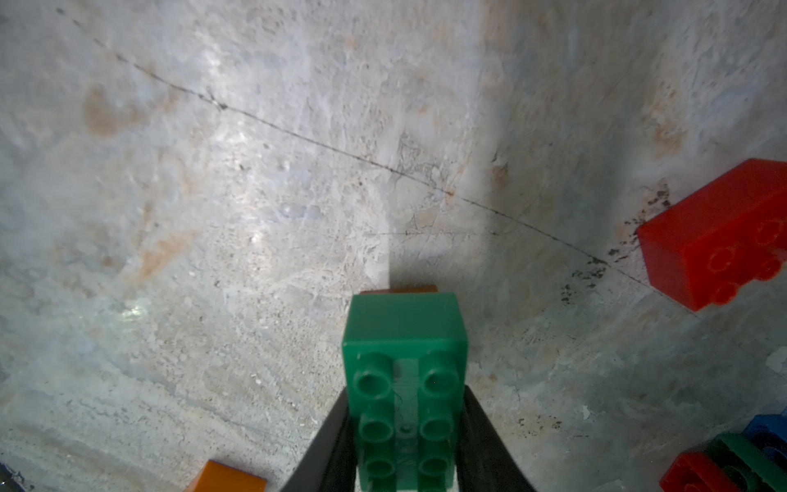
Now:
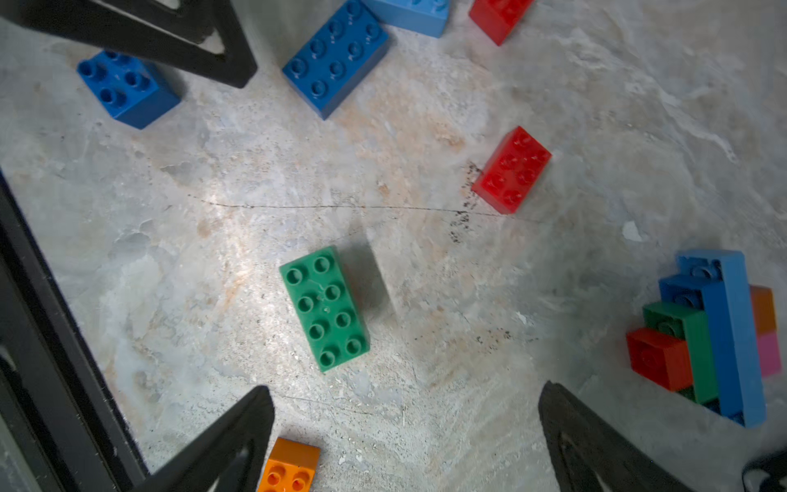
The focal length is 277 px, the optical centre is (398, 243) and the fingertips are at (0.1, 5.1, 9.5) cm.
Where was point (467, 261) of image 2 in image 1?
[562, 331]
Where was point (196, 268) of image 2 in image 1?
[80, 193]
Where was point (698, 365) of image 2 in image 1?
out of view
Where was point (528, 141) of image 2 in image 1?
out of view
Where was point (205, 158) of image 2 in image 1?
out of view
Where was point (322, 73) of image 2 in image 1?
out of view
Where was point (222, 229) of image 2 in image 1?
[145, 131]
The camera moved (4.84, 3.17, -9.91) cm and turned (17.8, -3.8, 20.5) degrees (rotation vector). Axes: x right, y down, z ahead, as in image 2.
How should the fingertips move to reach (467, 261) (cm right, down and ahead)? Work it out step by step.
Match in image 1: (562, 331)
Lens distortion: small
With the camera's turn undone = (562, 331) rotated by (-17.8, 3.8, -20.5) degrees = (653, 361)
Parallax in x = 653 - 467 = 186 px
Pixels from centre = 653 - 398 = 255 px
Depth = (focal length * move right - pixels from centre * move ahead) / parallax = (277 * 4.84 - 255 * (-9.91)) / 186 = (1340.68 - (-2527.05)) / 186 = 3867.73 / 186 = 20.8 cm
Right of the camera = (x - centre x) * depth / focal length = (467 - 398) * 20.8 / 277 = 5.2 cm
Down from the camera = (y - centre y) * depth / focal length = (261 - 243) * 20.8 / 277 = 1.4 cm
Offset = (right, down, depth) - fingertips = (5.2, 1.4, 20.8) - (0.1, 5.1, 9.5) = (5.1, -3.7, 11.3) cm
Between the fingers? no
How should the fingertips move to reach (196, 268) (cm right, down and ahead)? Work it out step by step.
Match in image 1: (80, 193)
Lens distortion: small
With the camera's turn undone = (80, 193) rotated by (-17.8, 3.8, -20.5) degrees = (121, 388)
Parallax in y = 388 - 268 = 120 px
Pixels from centre = 388 - 243 = 145 px
Depth = (focal length * move down - pixels from centre * move ahead) / parallax = (277 * 3.17 - 145 * (-9.91)) / 120 = (878.09 - (-1436.95)) / 120 = 2315.04 / 120 = 19.3 cm
Right of the camera = (x - centre x) * depth / focal length = (196 - 398) * 19.3 / 277 = -14.1 cm
Down from the camera = (y - centre y) * depth / focal length = (268 - 243) * 19.3 / 277 = 1.7 cm
Offset = (right, down, depth) - fingertips = (-14.1, 1.7, 19.3) - (0.1, 5.1, 9.5) = (-14.2, -3.4, 9.8) cm
Between the fingers? no
